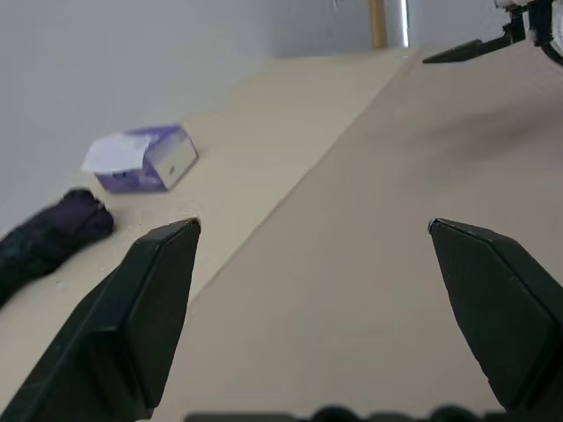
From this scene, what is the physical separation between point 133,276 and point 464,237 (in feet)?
0.255

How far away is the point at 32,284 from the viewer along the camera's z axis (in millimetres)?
397

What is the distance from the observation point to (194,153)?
1.767 ft

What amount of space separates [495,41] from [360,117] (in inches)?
8.34

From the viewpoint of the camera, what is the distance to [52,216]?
39.0cm

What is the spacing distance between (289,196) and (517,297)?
325 millimetres

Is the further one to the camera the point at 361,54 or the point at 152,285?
the point at 361,54

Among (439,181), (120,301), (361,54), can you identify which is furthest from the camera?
(361,54)

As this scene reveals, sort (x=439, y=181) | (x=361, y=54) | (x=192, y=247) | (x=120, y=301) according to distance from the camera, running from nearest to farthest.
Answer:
1. (x=120, y=301)
2. (x=192, y=247)
3. (x=439, y=181)
4. (x=361, y=54)

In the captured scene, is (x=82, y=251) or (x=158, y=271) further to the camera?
(x=82, y=251)

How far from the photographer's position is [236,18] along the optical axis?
801 millimetres

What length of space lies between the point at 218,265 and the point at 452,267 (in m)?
0.256

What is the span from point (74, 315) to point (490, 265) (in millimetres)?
85

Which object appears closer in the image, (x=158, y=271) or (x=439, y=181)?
(x=158, y=271)

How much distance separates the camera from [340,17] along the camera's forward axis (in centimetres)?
93.9

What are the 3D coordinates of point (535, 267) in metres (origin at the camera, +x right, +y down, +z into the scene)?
(0.052, 0.011, 0.069)

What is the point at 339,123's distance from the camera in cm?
50.9

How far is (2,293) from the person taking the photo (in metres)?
0.368

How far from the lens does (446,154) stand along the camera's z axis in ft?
1.209

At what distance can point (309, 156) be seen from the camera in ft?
1.483

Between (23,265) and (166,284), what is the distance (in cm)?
39.5

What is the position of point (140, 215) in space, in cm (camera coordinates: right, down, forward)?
(-18.7, 0.3, 45.8)

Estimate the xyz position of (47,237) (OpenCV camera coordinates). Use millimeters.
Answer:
(-261, 27, 382)
